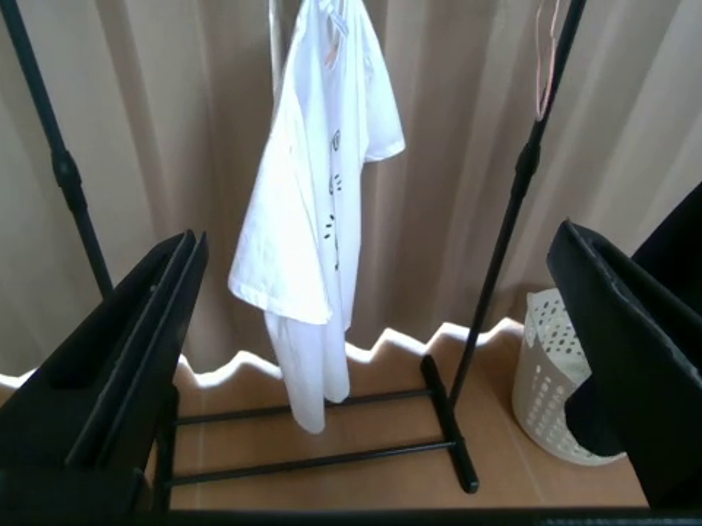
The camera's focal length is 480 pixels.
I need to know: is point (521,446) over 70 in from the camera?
no
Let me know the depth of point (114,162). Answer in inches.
38.0
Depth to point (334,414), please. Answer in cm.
136.8
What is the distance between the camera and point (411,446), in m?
1.301
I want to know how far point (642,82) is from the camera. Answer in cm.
104.1
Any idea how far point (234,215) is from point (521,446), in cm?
99.7
